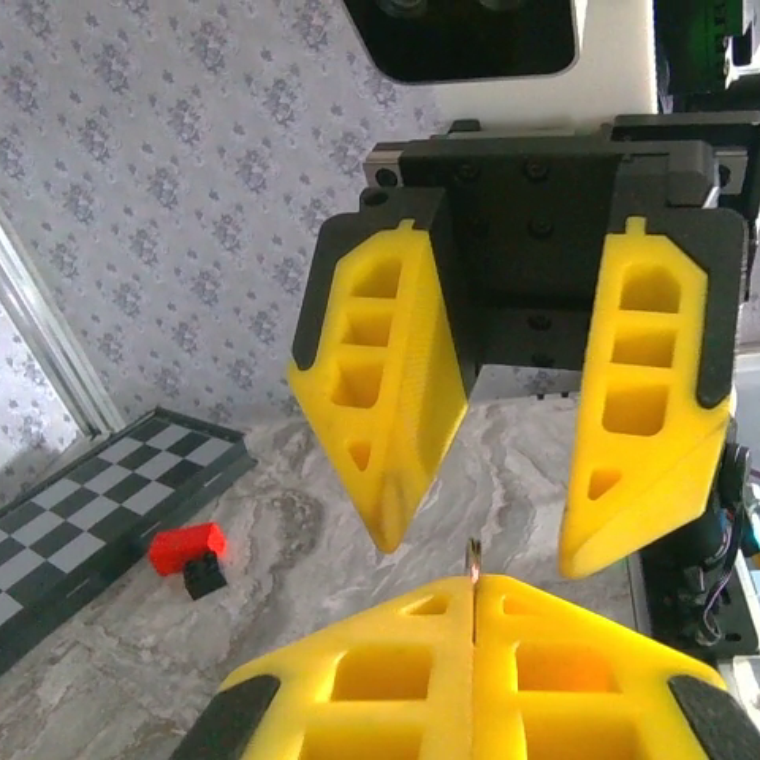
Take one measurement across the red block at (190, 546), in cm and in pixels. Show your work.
True size ~ 6.9 cm
Edges: (149, 557), (224, 538)
Size in pixels = sqrt((224 - 149)**2 + (557 - 538)**2) = 77 px
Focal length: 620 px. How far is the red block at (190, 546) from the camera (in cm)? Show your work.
Distance = focal length * true size / size in pixels = 620 * 6.9 / 77 = 55.6 cm
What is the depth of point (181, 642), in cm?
52.0
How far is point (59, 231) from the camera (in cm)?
77.6
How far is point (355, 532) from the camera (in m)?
0.595
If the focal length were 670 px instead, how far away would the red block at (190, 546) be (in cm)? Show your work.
Distance = focal length * true size / size in pixels = 670 * 6.9 / 77 = 60.0 cm
